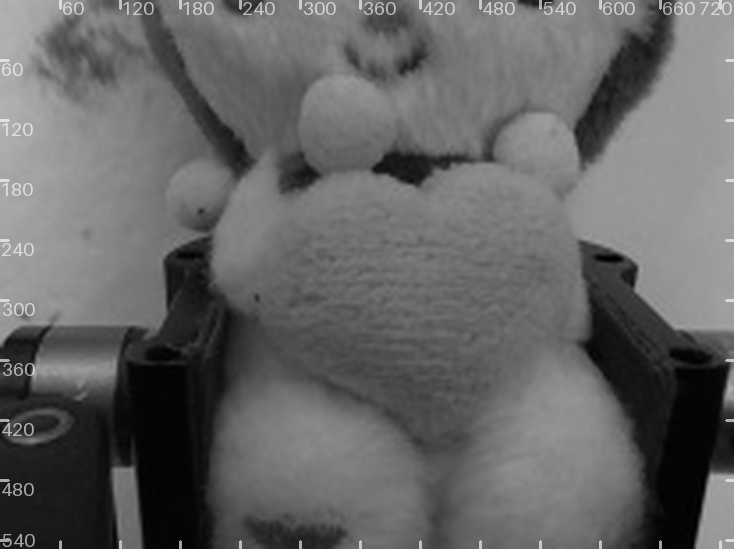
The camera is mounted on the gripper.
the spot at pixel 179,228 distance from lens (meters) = 0.125
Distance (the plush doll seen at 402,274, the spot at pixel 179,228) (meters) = 0.063
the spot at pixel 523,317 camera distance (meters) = 0.077
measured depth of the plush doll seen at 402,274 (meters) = 0.074
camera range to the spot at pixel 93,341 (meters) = 0.083
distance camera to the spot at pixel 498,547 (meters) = 0.073
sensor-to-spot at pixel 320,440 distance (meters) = 0.075
